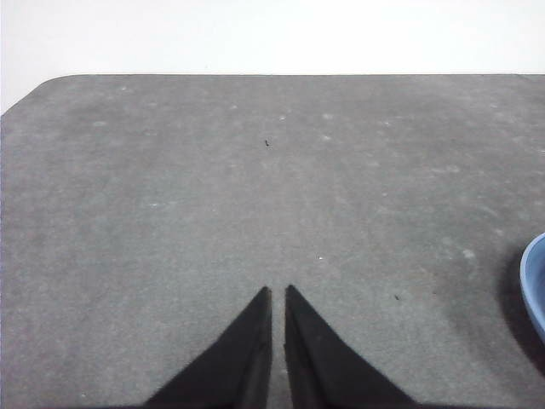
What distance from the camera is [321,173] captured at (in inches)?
16.11

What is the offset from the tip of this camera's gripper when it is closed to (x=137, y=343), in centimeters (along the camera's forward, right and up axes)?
(10.9, -8.5, -5.3)

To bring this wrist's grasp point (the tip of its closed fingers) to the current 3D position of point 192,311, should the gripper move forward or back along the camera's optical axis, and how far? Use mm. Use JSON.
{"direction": "forward", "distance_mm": 130}

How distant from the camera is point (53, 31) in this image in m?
0.615

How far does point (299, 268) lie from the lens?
28.9 centimetres

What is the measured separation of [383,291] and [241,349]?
0.682 feet

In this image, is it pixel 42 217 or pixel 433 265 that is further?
pixel 42 217

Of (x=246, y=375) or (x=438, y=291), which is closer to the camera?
(x=246, y=375)

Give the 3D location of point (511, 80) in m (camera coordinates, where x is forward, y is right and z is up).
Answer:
(0.711, 0.425, 0.228)

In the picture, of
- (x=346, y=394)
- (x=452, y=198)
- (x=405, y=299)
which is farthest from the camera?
(x=452, y=198)

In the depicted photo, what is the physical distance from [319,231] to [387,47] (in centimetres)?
50.2

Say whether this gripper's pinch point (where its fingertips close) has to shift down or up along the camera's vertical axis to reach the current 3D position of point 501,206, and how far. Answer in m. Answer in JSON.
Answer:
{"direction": "up", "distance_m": 0.028}

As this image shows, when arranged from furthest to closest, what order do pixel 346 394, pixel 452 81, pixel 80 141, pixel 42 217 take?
1. pixel 452 81
2. pixel 80 141
3. pixel 42 217
4. pixel 346 394

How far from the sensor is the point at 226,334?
92 millimetres

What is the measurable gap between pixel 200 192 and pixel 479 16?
615mm

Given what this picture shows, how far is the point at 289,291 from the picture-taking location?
4.68 inches

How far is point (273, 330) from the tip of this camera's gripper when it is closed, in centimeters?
12.9

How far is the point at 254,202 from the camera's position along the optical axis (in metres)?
0.360

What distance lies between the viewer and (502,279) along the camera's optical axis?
287 millimetres

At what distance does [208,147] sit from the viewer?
450 millimetres

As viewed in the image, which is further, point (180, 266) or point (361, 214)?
point (361, 214)

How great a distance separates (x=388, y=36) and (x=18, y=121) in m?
0.589

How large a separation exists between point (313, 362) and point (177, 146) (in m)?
0.403

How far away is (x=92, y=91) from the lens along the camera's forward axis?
1.942ft

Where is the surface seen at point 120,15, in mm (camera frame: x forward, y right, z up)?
(615, -251, 300)

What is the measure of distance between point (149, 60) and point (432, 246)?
1.837ft

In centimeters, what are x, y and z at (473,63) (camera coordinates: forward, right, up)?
(72.9, 36.4, 26.6)
